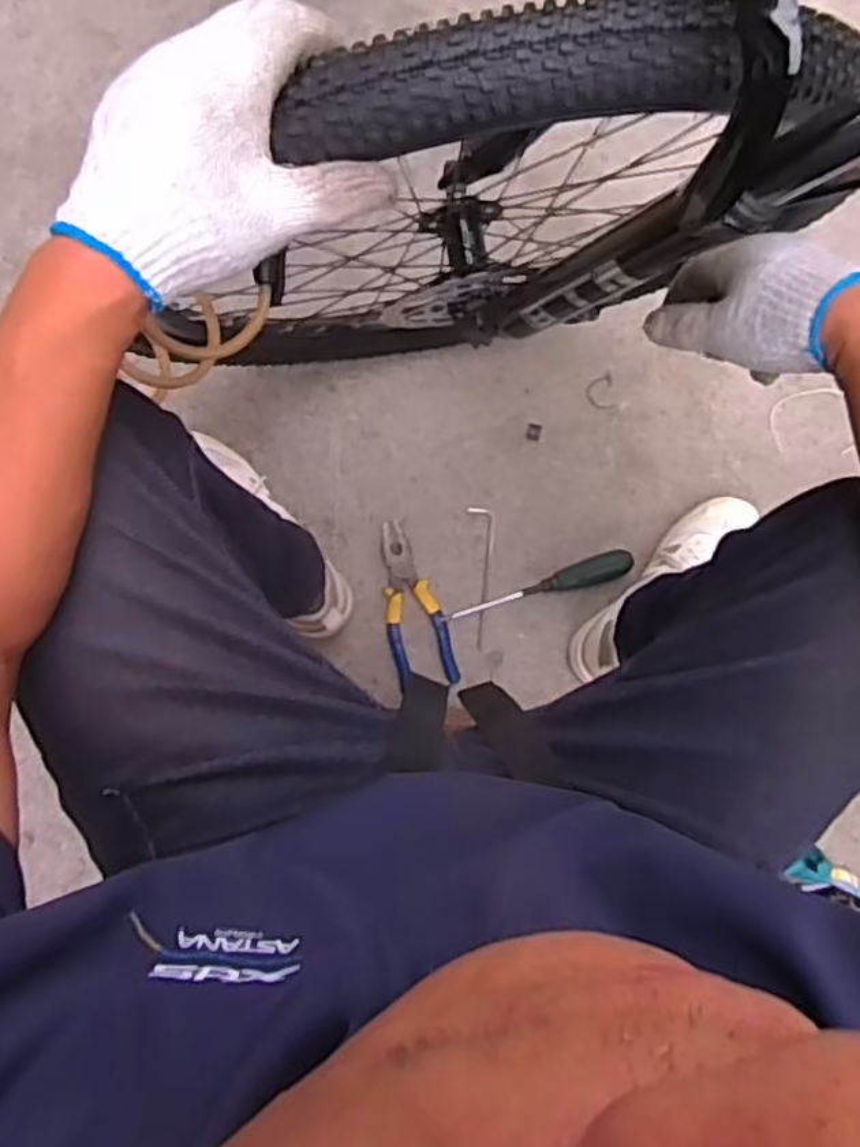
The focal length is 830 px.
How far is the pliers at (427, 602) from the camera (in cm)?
94.2
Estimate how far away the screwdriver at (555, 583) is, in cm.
97.6
